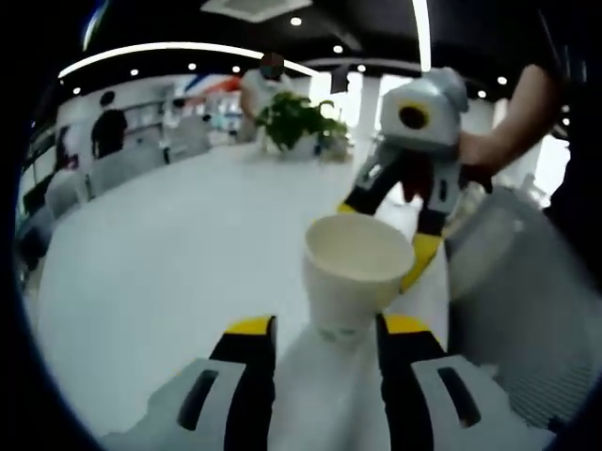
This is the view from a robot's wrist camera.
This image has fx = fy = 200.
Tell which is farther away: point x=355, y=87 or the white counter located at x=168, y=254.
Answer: point x=355, y=87
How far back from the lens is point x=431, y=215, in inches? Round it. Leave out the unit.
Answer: 6
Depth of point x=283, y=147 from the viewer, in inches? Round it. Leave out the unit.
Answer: 31
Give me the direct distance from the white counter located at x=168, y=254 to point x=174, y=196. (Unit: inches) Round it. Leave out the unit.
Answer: 11
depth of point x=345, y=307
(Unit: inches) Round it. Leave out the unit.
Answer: 5
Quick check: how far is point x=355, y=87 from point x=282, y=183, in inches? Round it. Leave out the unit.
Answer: 214
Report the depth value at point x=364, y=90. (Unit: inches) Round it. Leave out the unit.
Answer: 169
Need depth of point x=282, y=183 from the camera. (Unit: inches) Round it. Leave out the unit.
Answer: 22
